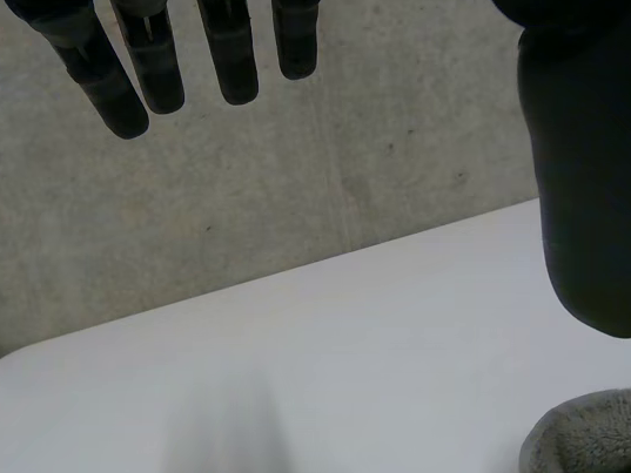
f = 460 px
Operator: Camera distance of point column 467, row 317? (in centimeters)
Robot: About 50.7 cm.
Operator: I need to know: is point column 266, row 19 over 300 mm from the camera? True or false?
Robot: True.
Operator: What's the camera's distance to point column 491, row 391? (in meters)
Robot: Around 0.401 m.
